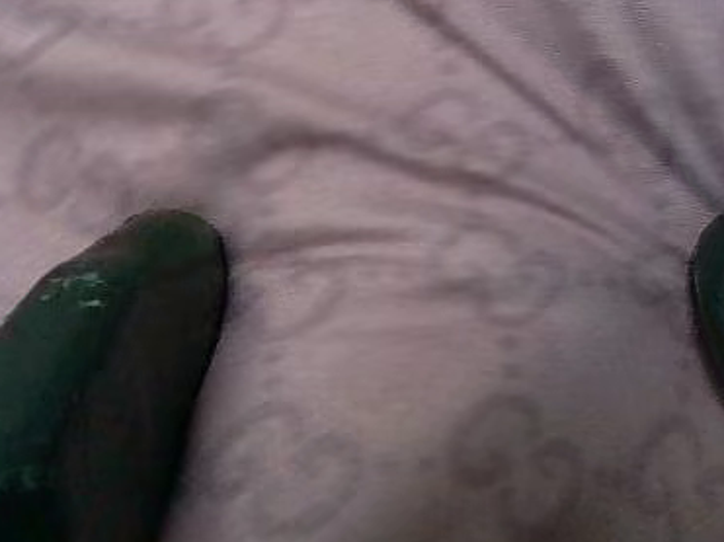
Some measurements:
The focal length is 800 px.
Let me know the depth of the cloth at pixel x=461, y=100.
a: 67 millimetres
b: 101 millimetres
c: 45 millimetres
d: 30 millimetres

b

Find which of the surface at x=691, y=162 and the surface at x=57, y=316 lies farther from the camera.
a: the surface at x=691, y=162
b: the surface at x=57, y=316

a

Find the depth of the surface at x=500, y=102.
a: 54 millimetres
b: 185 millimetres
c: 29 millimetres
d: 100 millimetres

d

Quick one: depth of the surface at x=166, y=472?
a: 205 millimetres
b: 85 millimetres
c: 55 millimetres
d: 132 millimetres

b

